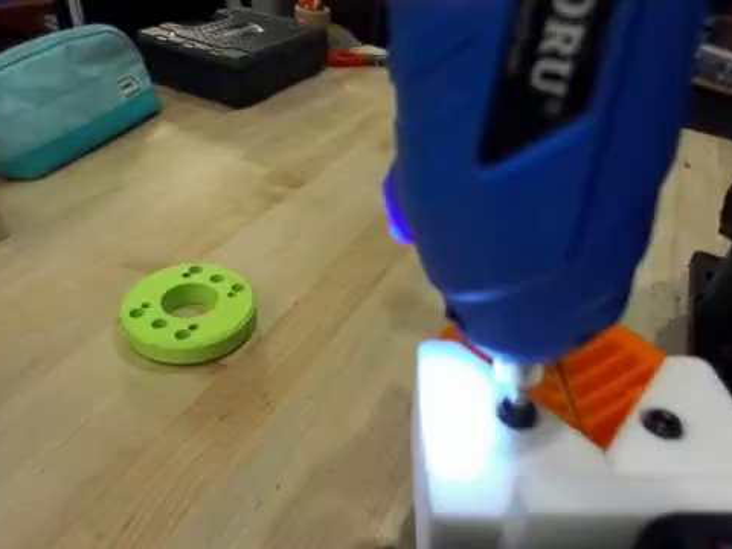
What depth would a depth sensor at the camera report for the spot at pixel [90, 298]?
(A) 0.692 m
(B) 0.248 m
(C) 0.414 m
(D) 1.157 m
(C) 0.414 m
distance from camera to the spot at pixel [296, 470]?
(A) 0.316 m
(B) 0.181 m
(A) 0.316 m
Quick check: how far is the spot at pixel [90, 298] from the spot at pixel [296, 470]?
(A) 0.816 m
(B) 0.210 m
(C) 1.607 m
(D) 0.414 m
(B) 0.210 m
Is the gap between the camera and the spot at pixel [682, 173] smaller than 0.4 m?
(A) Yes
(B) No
(B) No
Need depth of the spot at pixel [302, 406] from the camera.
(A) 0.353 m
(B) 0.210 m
(A) 0.353 m
